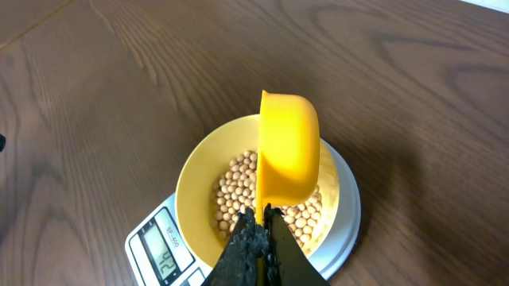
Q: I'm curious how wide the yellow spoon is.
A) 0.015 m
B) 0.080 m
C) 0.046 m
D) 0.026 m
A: D) 0.026 m
